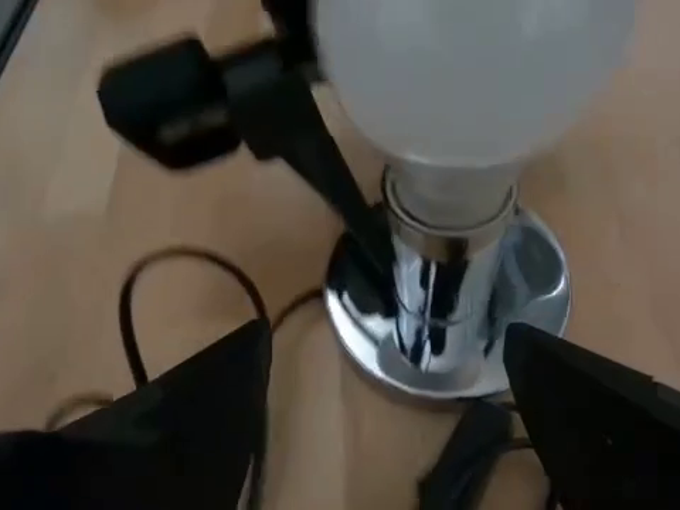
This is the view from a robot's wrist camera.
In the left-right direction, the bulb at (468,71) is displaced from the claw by 1.1 cm to the right.
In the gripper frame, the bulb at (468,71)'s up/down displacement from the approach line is 5.8 cm up.
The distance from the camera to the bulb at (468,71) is 8.1 cm.
